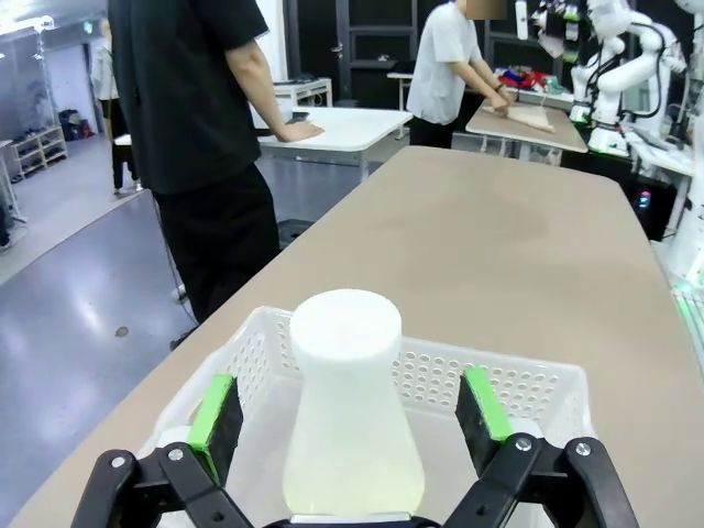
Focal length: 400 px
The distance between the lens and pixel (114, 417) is 320 millimeters.
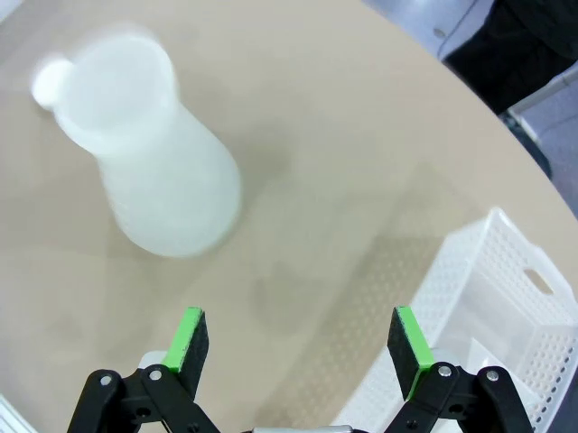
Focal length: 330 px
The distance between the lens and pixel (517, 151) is 340 millimeters.
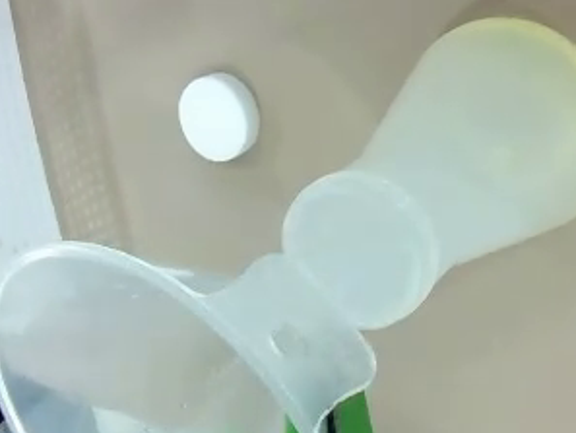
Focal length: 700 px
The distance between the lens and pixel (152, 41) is 441 millimeters.
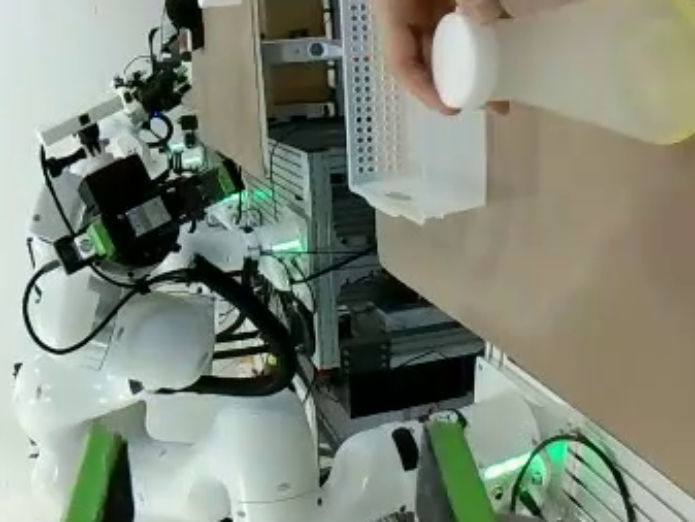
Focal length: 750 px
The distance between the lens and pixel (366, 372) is 2188 millimeters.
